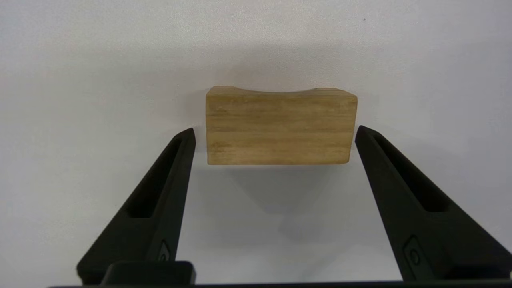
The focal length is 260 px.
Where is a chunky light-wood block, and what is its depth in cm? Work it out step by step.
Location: (271, 128)
Edges: (206, 125), (354, 125)
Size in the image = 354 - 206 = 148 px
Physical size: about 5.8 cm
Depth = focal length * physical size / size in the image = 260 * 5.8 / 148 = 10.2 cm
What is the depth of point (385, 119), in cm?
12.9
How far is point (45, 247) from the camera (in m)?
0.145
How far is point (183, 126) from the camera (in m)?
0.126
